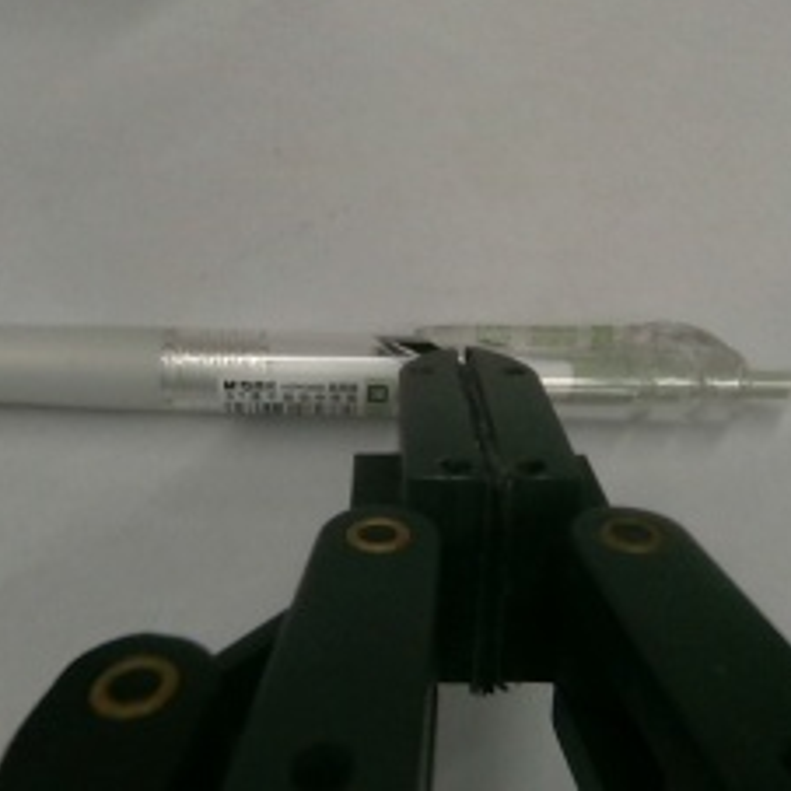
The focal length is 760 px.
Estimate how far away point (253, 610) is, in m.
0.102
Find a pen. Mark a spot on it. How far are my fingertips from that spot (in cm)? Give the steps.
Where the fingertips would meet: at (446, 421), depth ≈ 11.4 cm
Pen: at (656, 369), depth ≈ 11.7 cm
Ahead = object depth − fingertip depth = 11.7 − 11.4 = 0.3 cm
Right of the fingertips ≈ 3.3 cm
Down from the fingertips ≈ -0.8 cm
Total distance = √(ahead² + right² + down²) = √(0.3² + 3.3² + (-0.8)²) = 3.4 cm
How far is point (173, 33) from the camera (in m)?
0.140
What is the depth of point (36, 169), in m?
0.125
